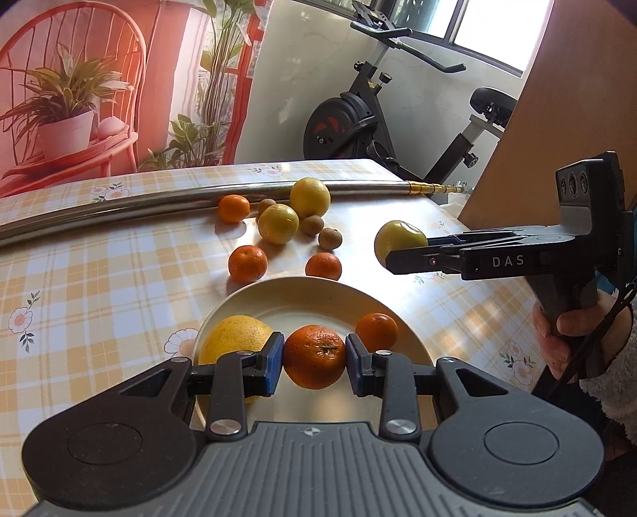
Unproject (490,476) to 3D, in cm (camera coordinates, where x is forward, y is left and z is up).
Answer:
(3.9, -3.4, -4.0)

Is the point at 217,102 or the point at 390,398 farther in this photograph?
the point at 217,102

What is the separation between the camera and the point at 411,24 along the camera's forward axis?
3.835 ft

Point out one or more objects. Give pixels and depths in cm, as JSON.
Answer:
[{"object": "yellow grapefruit", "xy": [235, 338], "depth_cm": 17.3}, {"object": "exercise bike", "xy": [358, 119], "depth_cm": 115.6}, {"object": "apple", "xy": [398, 238], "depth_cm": 22.2}, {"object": "small tangerine", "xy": [376, 325], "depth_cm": 24.2}, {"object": "large yellow citrus", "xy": [309, 196], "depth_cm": 37.2}, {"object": "yellow-green fruit", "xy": [278, 223], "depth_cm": 32.1}]

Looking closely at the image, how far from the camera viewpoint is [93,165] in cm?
50.3

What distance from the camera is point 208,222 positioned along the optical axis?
1.131 feet

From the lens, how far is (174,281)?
10.39 inches

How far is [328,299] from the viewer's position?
0.915 ft

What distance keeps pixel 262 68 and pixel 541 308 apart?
1456mm

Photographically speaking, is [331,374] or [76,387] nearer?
[331,374]

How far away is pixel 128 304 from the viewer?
228 millimetres

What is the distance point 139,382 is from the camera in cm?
7.6

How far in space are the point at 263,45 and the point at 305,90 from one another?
0.363 metres

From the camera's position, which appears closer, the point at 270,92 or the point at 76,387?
the point at 76,387

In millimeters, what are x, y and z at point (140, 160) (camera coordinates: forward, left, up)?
(664, 461, 297)

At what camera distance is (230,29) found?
2.101ft

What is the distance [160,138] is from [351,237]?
644 millimetres

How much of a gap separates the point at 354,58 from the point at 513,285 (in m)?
1.498
